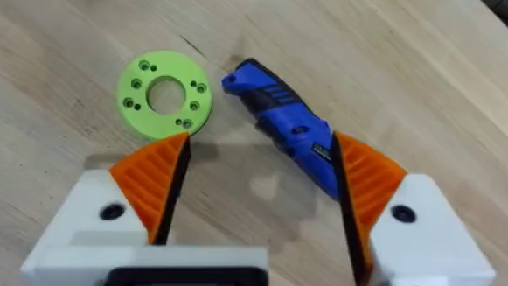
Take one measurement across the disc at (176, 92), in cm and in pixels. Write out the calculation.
Real size ≈ 8.5 cm
Edge pixels: (118, 98), (210, 90)
Size in pixels = sqrt((210 - 118)^2 + (98 - 90)^2) = 92 px
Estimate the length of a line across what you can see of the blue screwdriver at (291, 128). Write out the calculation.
Real size ≈ 4.7 cm
Edge pixels: (276, 144), (310, 110)
Size in pixels = sqrt((310 - 276)^2 + (144 - 110)^2) = 48 px
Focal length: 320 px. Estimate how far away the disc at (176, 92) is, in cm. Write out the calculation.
Distance = focal length * real size / size in pixels = 320 * 8.5 / 92 = 29.6 cm
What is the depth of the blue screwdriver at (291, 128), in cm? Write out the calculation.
Distance = focal length * real size / size in pixels = 320 * 4.7 / 48 = 31.3 cm
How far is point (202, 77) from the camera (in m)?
0.314
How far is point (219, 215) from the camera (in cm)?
32.8
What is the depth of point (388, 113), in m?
0.382
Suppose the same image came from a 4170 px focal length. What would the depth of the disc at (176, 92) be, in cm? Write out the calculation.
Distance = focal length * real size / size in pixels = 4170 * 8.5 / 92 = 385.3 cm
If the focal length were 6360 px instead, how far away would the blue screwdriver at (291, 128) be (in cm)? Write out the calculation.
Distance = focal length * real size / size in pixels = 6360 * 4.7 / 48 = 622.8 cm
